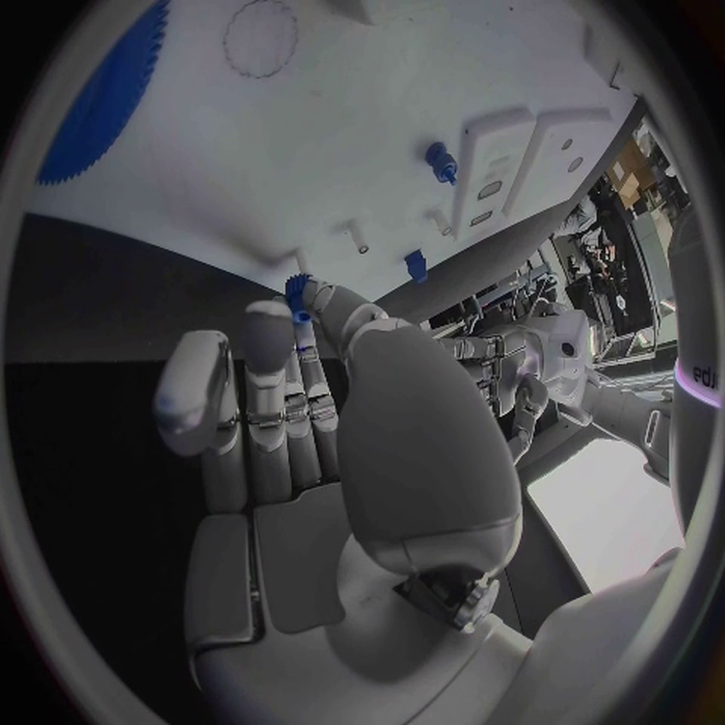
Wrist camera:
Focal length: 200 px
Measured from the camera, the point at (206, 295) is 11.8 centimeters away.
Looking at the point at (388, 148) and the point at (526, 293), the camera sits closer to the point at (388, 148).
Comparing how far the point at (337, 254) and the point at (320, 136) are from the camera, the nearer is the point at (320, 136).
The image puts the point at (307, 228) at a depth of 11.1 centimeters.
